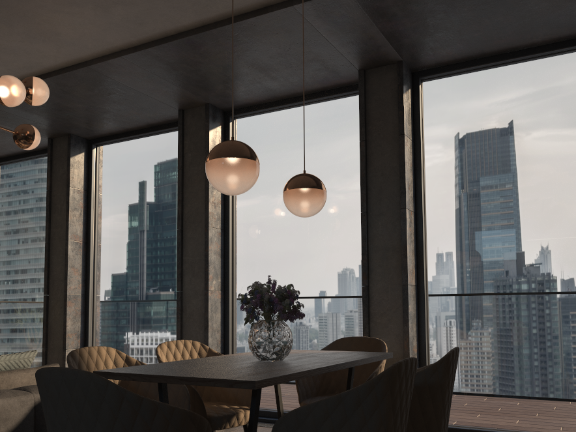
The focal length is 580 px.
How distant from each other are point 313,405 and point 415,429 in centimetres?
77

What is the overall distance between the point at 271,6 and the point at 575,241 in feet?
8.96

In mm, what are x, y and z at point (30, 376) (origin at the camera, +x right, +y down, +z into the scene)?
(-1495, 928, 3263)

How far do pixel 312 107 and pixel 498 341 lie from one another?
263 cm

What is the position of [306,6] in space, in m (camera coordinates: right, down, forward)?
(0.12, -1.37, 3.92)

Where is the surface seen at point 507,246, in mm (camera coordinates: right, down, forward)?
(1686, 237, 4430)

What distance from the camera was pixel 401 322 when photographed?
14.6 feet

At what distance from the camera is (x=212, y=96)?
549 centimetres

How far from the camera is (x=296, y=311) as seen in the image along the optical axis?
8.86ft

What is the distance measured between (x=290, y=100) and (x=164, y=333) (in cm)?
268

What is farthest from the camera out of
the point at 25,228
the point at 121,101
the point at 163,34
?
the point at 25,228

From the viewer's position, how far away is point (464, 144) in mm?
4705

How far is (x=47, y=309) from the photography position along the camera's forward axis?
252 inches

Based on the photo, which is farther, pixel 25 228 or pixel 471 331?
pixel 25 228

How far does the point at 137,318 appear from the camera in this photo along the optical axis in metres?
6.11

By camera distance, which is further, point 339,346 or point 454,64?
point 454,64

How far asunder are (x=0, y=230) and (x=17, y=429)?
5194 millimetres

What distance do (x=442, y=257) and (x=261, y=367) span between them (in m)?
2.68

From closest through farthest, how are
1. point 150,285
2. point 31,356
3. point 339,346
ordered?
point 31,356 < point 339,346 < point 150,285

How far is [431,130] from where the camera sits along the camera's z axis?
4859 mm

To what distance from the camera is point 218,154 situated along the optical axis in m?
2.46

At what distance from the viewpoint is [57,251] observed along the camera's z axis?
6452 mm

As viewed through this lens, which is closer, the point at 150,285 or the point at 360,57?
the point at 360,57
